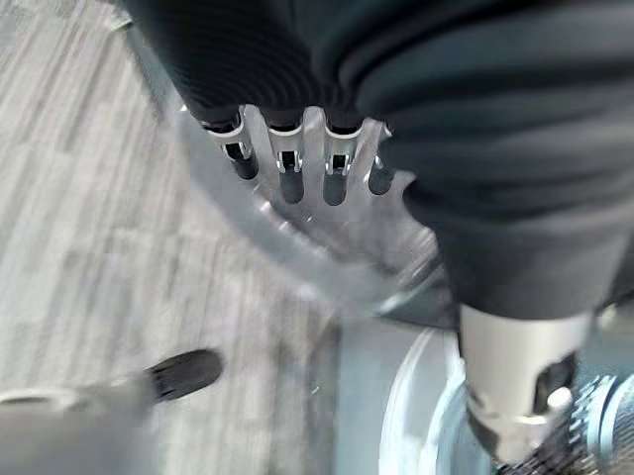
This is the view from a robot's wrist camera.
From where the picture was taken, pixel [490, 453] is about 89 millimetres away.
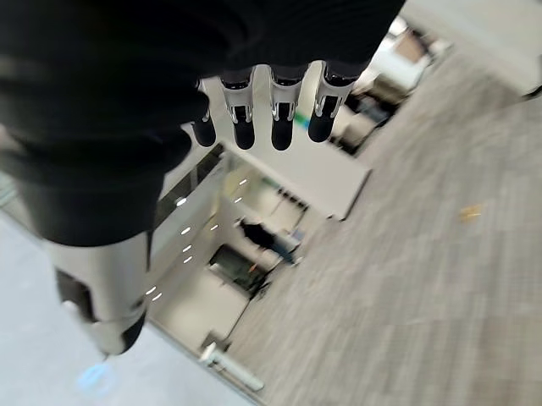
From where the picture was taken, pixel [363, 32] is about 77 millimetres away.
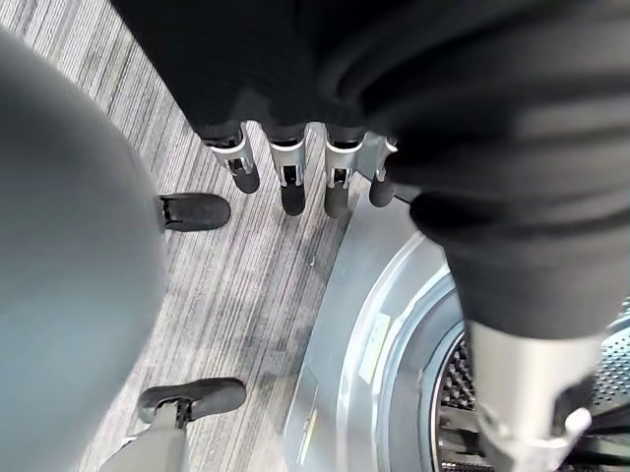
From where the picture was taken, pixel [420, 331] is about 357 millimetres away.
